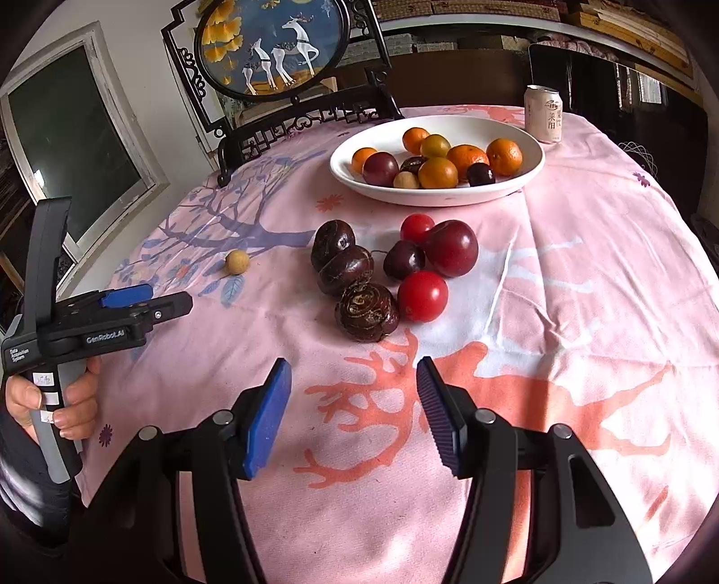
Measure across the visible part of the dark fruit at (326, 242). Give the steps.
Physical span ~ 3.9 cm
Edge pixels: (310, 255), (349, 226)
Span in pixels = sqrt((349 - 310)**2 + (255 - 226)**2) = 49 px
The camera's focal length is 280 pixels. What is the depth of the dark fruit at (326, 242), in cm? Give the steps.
Depth = focal length * physical span / span in pixels = 280 * 3.9 / 49 = 22.3 cm
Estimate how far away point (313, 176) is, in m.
0.352
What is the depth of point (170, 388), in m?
0.182
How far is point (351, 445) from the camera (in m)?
0.130
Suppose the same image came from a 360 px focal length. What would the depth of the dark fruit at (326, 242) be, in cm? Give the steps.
Depth = focal length * physical span / span in pixels = 360 * 3.9 / 49 = 28.7 cm
